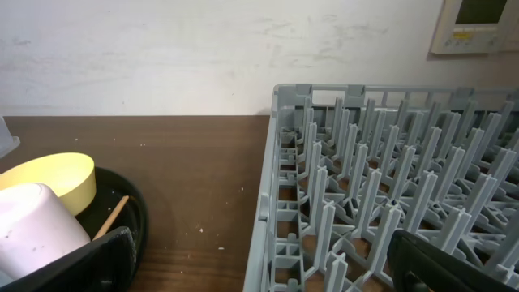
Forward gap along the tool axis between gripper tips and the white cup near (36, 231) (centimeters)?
roughly 11.0 cm
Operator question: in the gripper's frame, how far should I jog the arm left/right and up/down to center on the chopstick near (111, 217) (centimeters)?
left 18.7 cm / down 15.1 cm
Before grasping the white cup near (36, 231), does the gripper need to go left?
yep
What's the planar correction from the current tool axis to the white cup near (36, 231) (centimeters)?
left 20.2 cm / down 9.9 cm
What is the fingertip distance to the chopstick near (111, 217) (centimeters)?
roughly 30.8 cm
